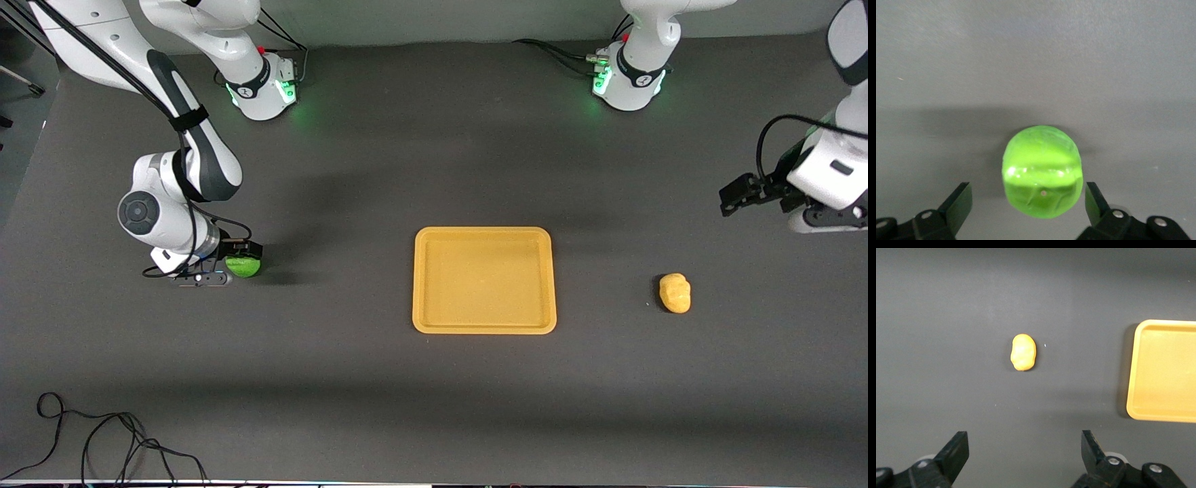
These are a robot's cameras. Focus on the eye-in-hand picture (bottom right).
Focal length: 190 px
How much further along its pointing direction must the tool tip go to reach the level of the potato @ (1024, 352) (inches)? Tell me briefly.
I'd say 13.3 inches.

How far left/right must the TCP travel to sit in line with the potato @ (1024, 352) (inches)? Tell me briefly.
Maybe 1.0 inches left.

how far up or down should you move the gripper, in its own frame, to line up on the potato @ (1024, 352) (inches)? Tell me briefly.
3.1 inches up in the tool frame.

